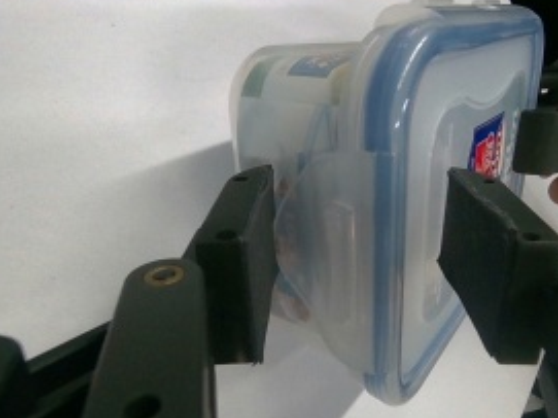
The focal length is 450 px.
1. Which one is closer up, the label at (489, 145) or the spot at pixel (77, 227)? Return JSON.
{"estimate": "spot at pixel (77, 227)"}
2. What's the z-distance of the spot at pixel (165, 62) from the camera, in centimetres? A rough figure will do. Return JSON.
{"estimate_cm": 15}
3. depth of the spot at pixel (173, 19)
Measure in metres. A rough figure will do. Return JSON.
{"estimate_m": 0.15}
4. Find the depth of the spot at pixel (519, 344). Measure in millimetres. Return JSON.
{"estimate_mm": 78}
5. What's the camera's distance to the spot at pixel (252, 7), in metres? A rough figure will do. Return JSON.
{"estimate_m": 0.18}
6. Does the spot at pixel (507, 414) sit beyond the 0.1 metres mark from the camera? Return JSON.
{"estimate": true}
